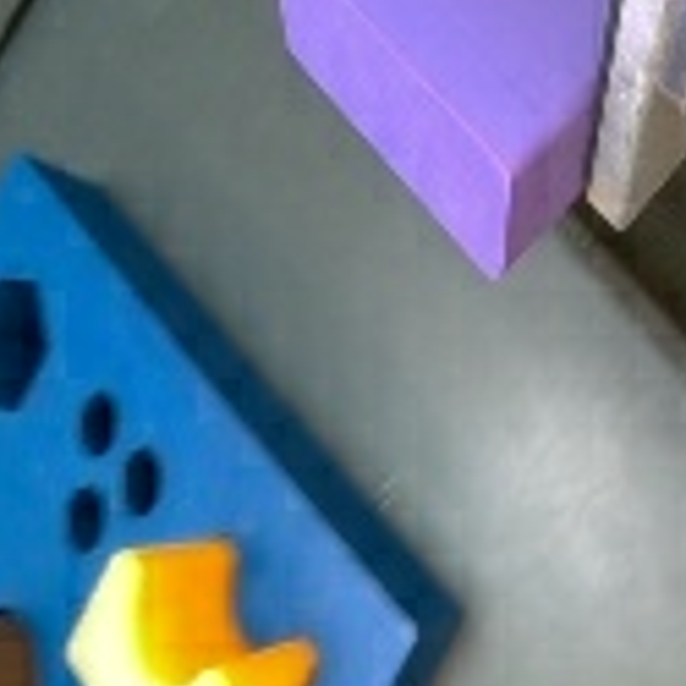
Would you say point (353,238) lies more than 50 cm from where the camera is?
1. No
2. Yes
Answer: 1. No
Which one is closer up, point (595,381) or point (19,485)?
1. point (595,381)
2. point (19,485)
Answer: 1. point (595,381)
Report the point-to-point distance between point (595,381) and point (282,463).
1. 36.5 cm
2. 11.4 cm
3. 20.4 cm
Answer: 2. 11.4 cm
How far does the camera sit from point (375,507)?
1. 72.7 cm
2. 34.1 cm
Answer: 2. 34.1 cm
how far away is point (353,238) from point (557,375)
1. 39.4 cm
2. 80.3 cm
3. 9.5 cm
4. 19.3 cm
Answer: 3. 9.5 cm
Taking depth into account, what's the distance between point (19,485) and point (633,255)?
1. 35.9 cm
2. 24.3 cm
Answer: 2. 24.3 cm
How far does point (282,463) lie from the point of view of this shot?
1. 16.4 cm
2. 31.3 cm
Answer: 2. 31.3 cm
